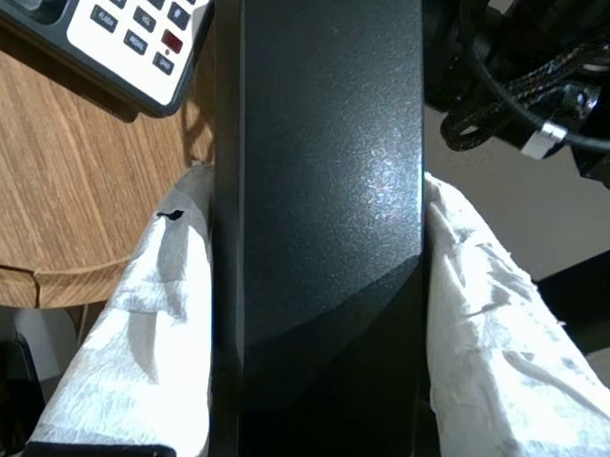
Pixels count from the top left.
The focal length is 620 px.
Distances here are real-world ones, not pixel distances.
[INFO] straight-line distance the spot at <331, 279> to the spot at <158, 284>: 27 millimeters
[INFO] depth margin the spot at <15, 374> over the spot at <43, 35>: 433 millimeters
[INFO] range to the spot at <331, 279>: 94 millimeters
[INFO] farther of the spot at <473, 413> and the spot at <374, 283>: The spot at <374, 283>
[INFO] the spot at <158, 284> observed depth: 81 millimeters
